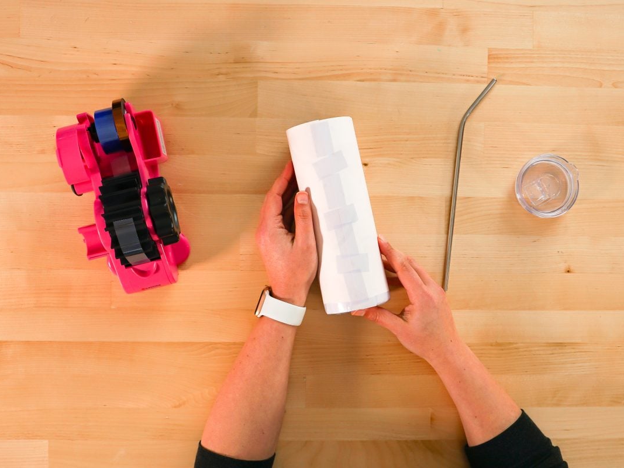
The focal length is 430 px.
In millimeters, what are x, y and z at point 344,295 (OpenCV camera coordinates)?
(44, 83, 584)

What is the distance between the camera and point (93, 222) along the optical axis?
67 cm

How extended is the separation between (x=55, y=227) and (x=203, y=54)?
1.19 feet

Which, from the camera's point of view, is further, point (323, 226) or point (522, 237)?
point (522, 237)

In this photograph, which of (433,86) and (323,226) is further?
(433,86)

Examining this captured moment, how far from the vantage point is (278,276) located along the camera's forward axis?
65cm

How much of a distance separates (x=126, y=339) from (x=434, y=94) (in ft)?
2.09

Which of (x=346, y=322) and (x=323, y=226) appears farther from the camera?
(x=346, y=322)

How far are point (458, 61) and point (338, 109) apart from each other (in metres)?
0.21

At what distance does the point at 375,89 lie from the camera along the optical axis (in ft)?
2.30

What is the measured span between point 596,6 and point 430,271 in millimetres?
519

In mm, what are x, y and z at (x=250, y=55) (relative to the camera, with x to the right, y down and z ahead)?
(-99, -286, 686)

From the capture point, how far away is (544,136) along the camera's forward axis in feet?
2.37

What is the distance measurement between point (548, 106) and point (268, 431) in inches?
27.0

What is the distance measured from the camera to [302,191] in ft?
1.95

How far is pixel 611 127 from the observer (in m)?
0.73

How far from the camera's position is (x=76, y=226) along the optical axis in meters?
0.68

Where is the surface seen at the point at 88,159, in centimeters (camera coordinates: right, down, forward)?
(-31, -10, 59)

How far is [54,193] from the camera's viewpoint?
0.67 meters

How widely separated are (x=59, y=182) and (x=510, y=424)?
2.60ft

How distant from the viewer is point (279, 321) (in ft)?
2.15
